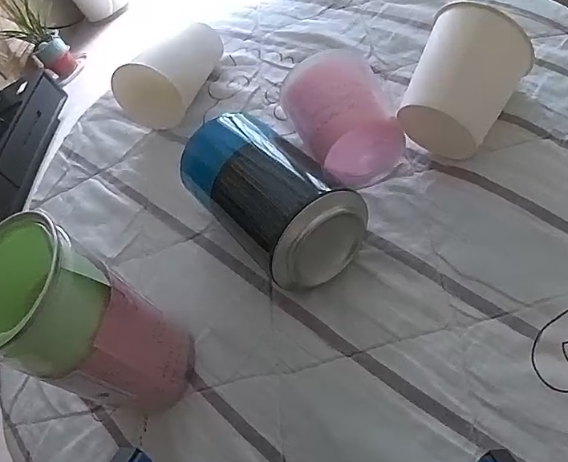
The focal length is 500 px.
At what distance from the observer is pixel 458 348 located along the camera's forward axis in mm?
232

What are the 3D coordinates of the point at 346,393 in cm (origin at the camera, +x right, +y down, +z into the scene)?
(3.2, 8.2, 24.0)

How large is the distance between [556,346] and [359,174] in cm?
15.3

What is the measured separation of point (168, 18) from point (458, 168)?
2154 millimetres

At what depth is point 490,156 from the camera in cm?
28.8

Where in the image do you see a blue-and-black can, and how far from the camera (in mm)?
[276,196], 250 mm

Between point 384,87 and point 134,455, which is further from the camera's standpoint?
point 384,87

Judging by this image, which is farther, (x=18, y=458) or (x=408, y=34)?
(x=408, y=34)

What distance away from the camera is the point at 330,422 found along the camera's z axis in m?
0.234

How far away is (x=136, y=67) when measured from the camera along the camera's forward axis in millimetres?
365

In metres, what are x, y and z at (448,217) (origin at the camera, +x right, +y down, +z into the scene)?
(0.094, -0.010, 0.275)

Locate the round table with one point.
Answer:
[480, 387]

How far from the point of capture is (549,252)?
0.241 m

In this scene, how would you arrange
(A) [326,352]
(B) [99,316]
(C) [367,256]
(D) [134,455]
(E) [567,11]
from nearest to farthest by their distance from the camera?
(D) [134,455] → (B) [99,316] → (A) [326,352] → (C) [367,256] → (E) [567,11]

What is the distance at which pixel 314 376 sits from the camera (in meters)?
0.251

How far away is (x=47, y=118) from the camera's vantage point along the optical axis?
1.864m

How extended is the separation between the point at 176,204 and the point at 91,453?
7.20 inches

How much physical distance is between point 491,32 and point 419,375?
0.685ft

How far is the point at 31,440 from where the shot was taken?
0.963ft

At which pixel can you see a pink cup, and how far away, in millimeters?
(339, 116), 278 millimeters
